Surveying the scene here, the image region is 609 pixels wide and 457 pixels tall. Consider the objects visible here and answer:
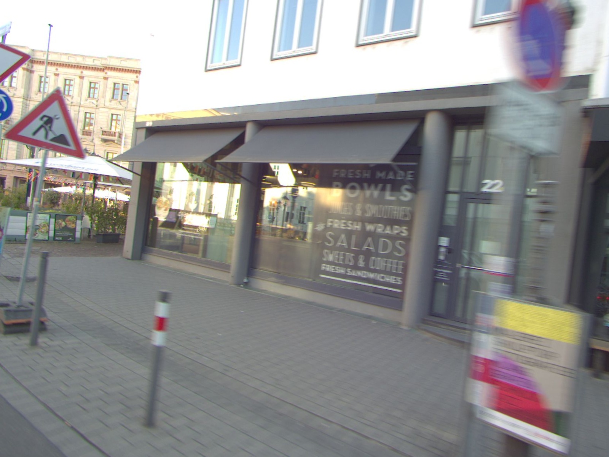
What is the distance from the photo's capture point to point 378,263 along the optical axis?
7461 millimetres

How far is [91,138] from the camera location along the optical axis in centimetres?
4367

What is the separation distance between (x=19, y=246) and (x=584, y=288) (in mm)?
14377

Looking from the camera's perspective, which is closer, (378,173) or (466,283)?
(466,283)

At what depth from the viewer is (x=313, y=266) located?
8.35 metres

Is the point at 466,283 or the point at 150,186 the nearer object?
the point at 466,283

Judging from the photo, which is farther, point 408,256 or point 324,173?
point 324,173

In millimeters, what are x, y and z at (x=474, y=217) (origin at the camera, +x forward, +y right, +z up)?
(6663, 3097, 190)

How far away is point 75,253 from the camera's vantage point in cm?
1176

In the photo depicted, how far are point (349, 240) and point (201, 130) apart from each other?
5.44 m

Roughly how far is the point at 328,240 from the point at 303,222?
4838 centimetres

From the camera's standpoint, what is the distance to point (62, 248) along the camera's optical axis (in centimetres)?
1248

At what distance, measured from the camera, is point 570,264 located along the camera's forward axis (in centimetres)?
529

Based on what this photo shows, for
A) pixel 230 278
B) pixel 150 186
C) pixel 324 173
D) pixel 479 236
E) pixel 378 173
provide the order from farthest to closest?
pixel 150 186
pixel 230 278
pixel 324 173
pixel 378 173
pixel 479 236

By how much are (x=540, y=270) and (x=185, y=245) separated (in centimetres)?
1989

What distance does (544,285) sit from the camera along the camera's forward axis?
2.49 meters

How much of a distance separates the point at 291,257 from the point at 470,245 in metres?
3.90

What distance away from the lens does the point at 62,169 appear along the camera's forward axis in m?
14.0

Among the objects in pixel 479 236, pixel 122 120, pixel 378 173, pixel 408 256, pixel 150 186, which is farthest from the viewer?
pixel 122 120

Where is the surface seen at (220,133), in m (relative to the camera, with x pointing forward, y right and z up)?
(10.02, -2.16, 2.36)

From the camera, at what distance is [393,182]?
742 cm

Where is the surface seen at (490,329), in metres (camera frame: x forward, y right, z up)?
(6.28, 3.23, -1.69)

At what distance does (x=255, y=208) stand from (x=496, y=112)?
8305 millimetres
